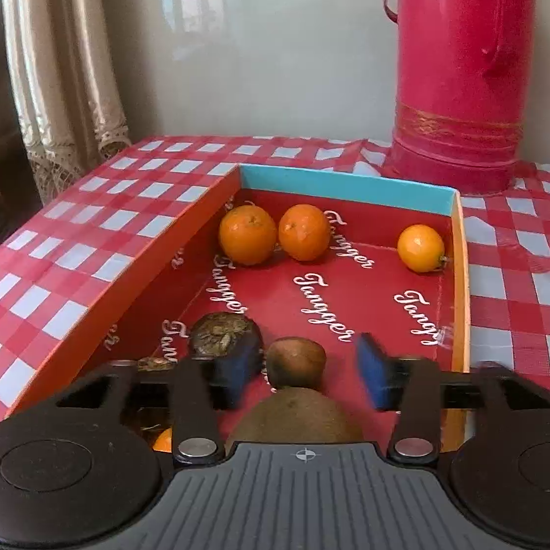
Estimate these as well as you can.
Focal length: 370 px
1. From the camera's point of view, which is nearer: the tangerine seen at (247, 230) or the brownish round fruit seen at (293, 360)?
brownish round fruit
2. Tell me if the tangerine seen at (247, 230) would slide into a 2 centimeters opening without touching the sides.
no
